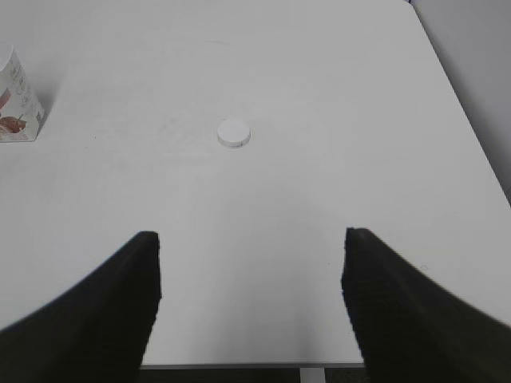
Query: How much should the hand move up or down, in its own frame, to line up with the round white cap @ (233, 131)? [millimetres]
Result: 72 down
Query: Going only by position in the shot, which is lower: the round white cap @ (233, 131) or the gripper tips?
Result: the gripper tips
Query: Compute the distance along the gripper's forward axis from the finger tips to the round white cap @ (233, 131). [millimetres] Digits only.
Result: 354
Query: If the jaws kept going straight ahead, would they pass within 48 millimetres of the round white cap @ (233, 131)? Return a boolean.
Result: false
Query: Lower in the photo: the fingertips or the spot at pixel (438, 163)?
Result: the fingertips
